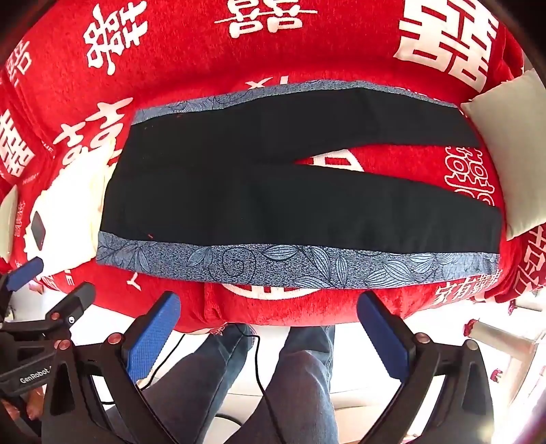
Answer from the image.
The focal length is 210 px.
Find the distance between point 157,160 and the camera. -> Around 33.0 centimetres.
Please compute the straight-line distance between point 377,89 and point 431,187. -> Around 21.3 centimetres.
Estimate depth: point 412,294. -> Around 27.9 centimetres.
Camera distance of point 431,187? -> Around 26.7 centimetres.
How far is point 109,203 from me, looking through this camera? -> Around 31.2 centimetres.
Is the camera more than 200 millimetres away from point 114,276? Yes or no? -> Yes.
